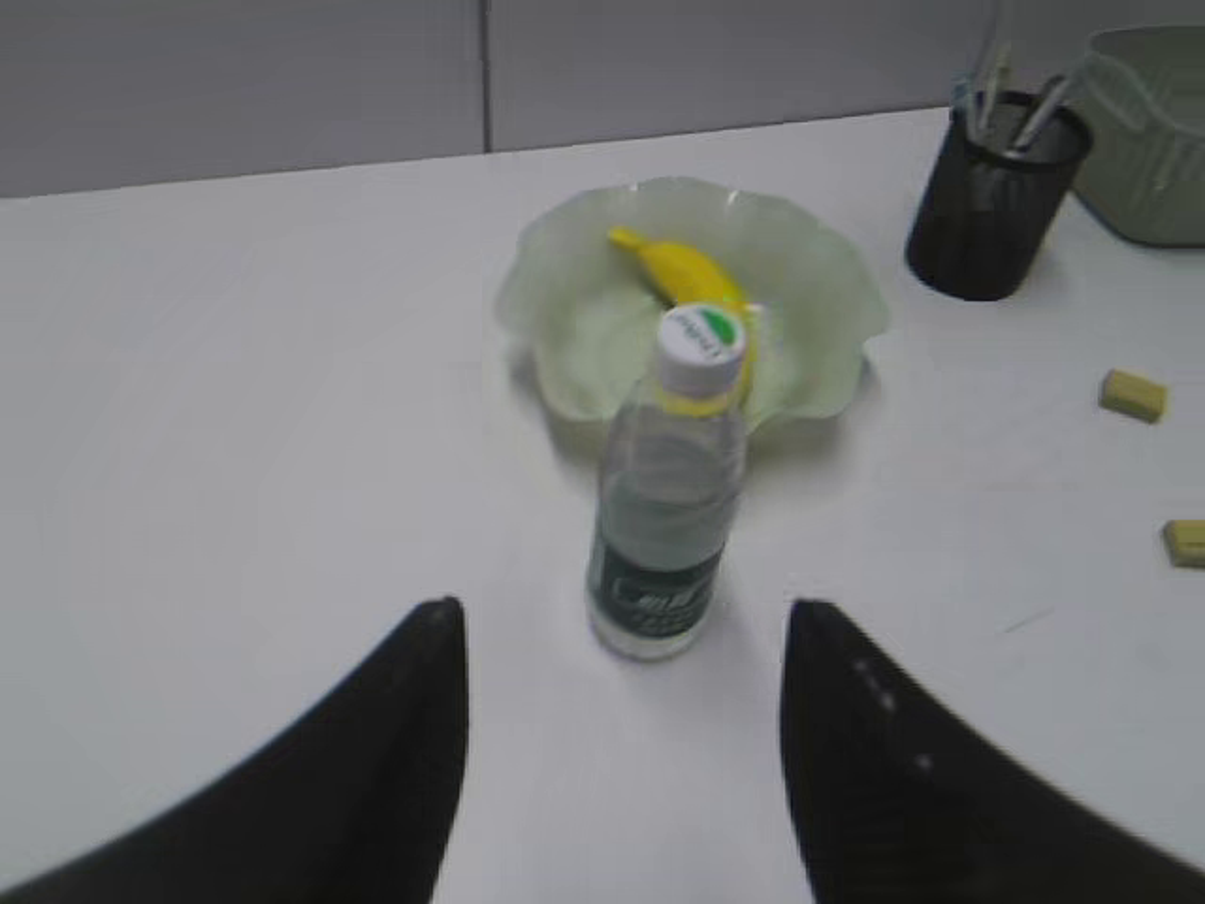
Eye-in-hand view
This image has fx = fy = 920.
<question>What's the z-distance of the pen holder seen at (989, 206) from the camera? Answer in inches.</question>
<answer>About 21.6 inches</answer>
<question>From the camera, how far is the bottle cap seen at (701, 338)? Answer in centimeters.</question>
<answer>About 30.7 centimeters</answer>
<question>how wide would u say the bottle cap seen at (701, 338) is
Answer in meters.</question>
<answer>About 0.028 meters</answer>
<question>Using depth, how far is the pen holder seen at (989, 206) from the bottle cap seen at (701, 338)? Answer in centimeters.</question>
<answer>About 32.6 centimeters</answer>
